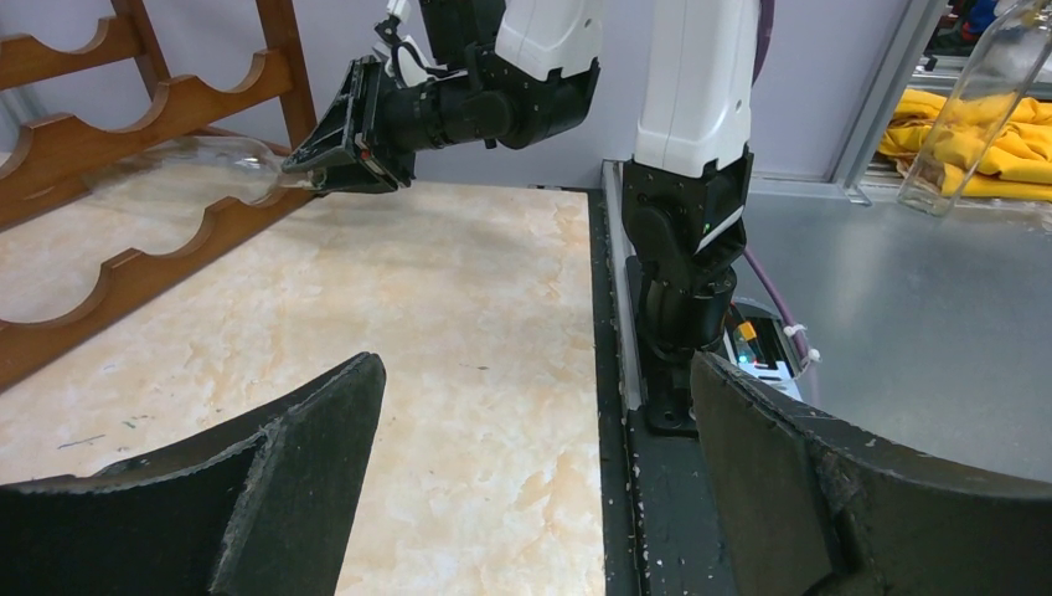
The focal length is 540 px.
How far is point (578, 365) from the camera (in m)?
0.414
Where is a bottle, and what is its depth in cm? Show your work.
Position in the image: (1014, 49)
Opposite edges: (954, 88), (1006, 121)
Apparent size = sqrt((1006 - 954)^2 + (121 - 88)^2) = 62 px
Physical size ≈ 6.2 cm
Distance = focal length * physical size / apparent size = 540 * 6.2 / 62 = 54.0 cm
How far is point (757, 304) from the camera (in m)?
0.476
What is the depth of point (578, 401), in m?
0.386
